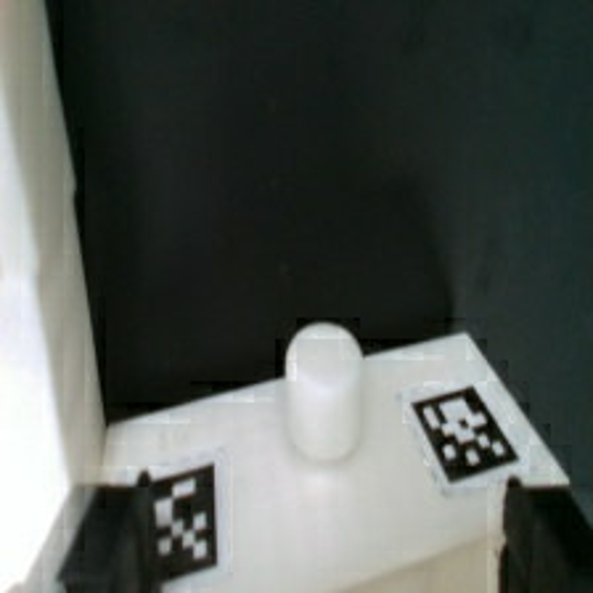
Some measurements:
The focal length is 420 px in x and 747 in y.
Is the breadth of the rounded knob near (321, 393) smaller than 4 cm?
Yes
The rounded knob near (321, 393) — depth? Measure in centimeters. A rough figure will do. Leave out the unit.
9
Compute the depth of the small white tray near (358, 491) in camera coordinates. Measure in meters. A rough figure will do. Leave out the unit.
0.09
